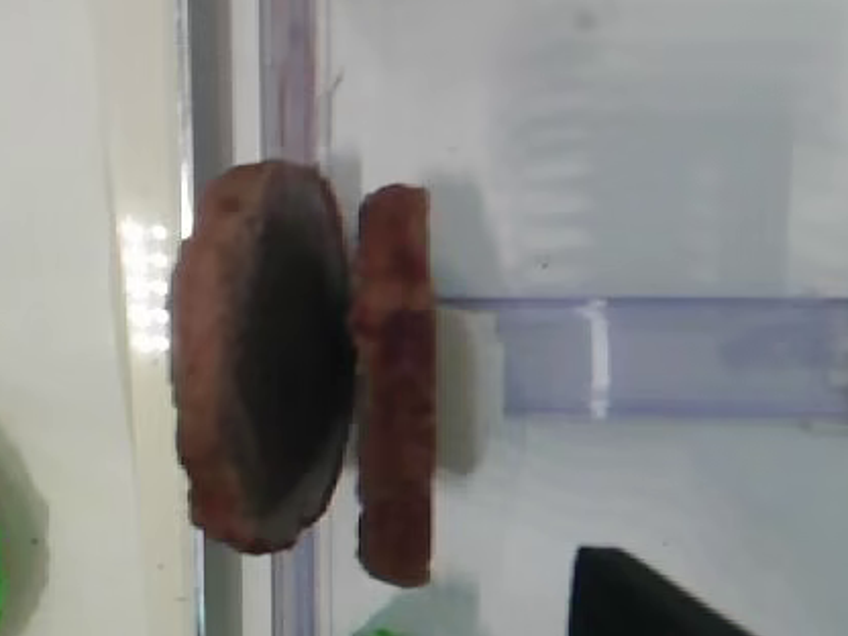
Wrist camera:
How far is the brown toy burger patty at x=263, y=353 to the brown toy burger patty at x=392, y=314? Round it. They're about 4 centimetres apart.
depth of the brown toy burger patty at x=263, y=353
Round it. The depth is 21 centimetres.
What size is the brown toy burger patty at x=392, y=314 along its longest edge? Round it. Around 8 centimetres, longest side.
